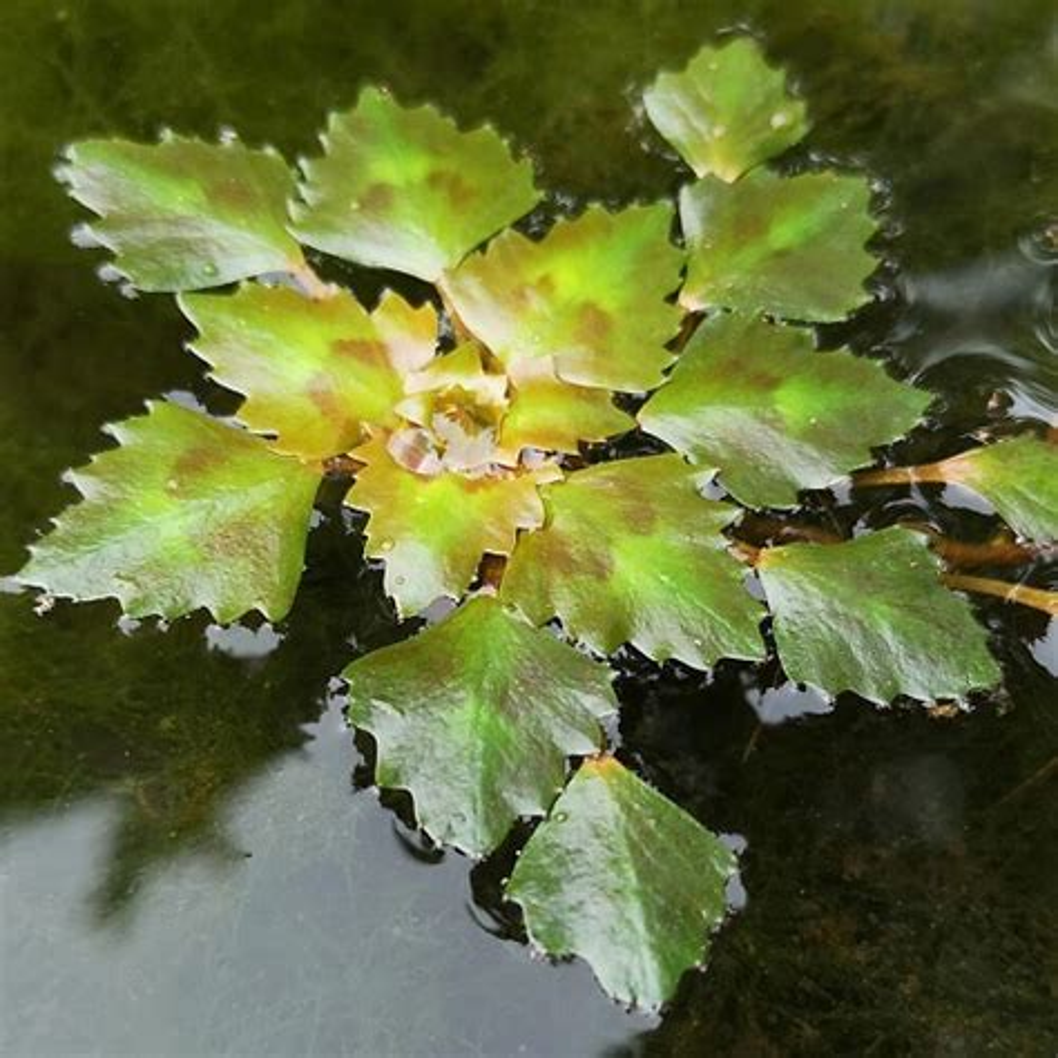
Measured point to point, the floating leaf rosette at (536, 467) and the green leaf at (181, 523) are 0.059 m apart.
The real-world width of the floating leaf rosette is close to 0.172 m.
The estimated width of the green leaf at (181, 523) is 0.045 m.
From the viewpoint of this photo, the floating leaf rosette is 0.370 m away.
